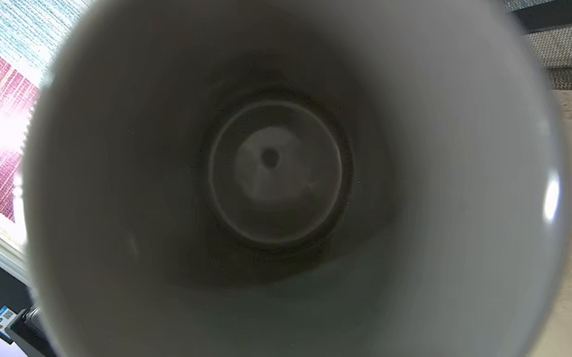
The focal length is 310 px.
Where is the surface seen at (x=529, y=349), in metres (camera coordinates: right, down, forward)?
(0.035, 0.023, 0.048)

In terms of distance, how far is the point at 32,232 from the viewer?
4.3 cm

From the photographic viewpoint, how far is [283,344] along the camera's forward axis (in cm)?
7.5

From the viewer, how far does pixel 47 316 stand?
43 millimetres

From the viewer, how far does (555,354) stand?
0.345 meters

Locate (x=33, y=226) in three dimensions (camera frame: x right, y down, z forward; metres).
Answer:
(-0.037, 0.006, 0.043)

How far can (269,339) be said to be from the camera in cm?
7.7

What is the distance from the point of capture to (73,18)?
1.932ft

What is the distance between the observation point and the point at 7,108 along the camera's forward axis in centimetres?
60.9

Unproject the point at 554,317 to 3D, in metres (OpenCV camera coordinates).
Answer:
(0.288, 0.140, 0.366)

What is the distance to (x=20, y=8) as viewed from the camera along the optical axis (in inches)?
22.44

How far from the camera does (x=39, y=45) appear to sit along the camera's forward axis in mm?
590
